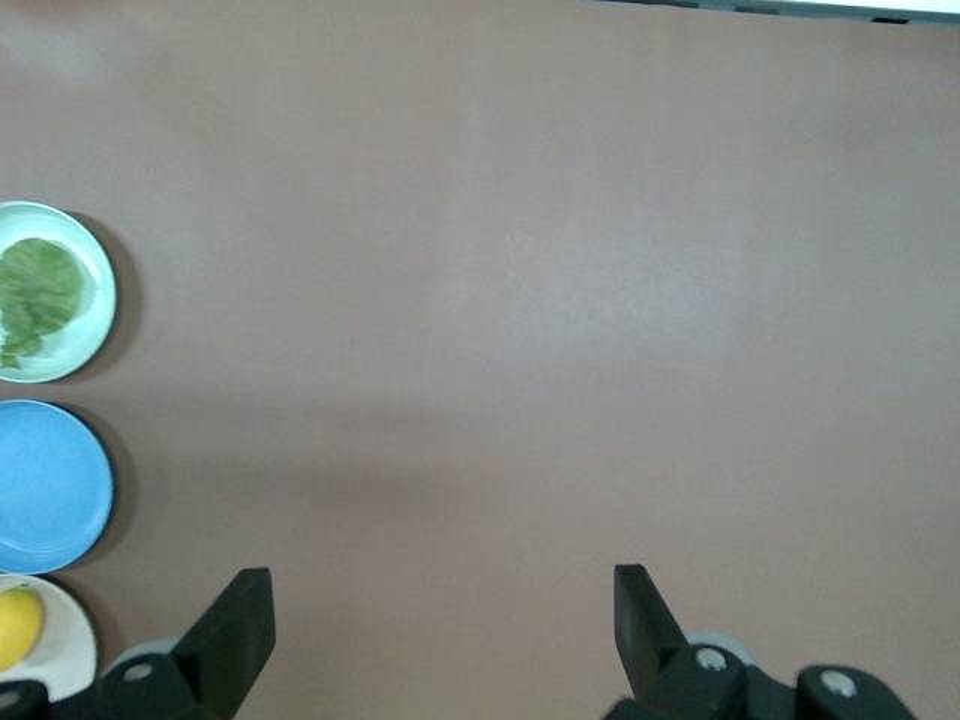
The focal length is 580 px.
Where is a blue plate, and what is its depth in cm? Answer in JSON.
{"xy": [54, 465], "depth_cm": 65.5}
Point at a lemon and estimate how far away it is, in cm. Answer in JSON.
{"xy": [24, 608], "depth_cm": 63.6}
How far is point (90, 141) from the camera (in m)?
0.645
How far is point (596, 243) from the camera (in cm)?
63.0
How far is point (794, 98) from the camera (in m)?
0.615
